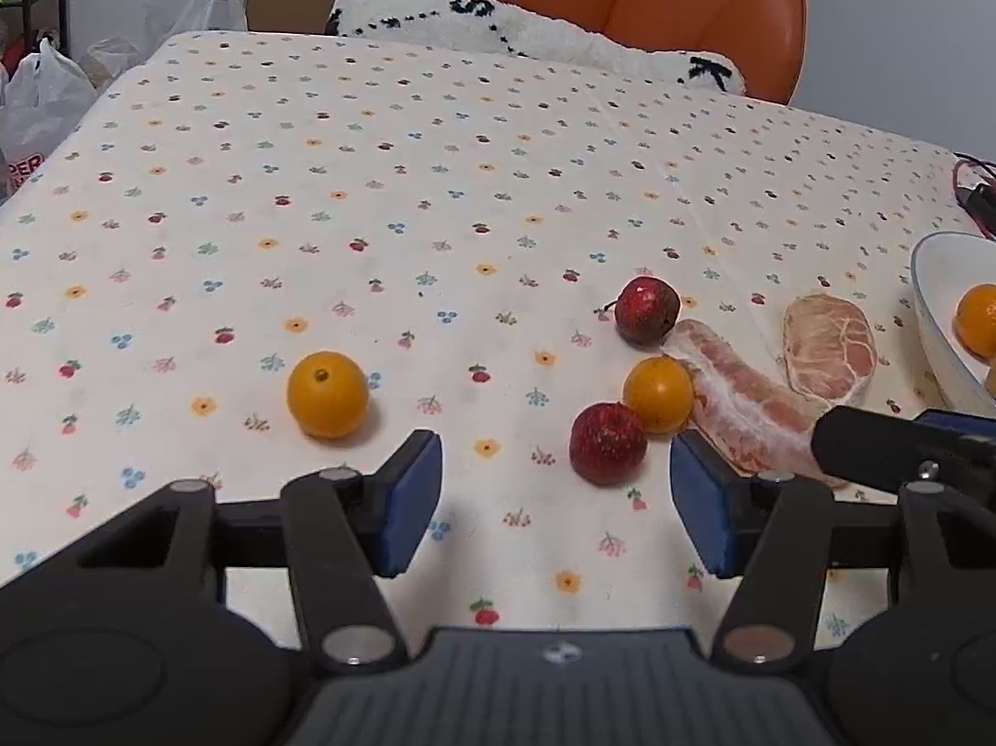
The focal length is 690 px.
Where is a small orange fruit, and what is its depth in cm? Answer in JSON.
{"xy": [324, 388], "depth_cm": 18.6}
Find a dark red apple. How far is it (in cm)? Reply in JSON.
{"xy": [609, 441], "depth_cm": 20.3}
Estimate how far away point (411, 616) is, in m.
0.16
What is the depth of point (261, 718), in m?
0.05
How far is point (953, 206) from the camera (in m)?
0.50
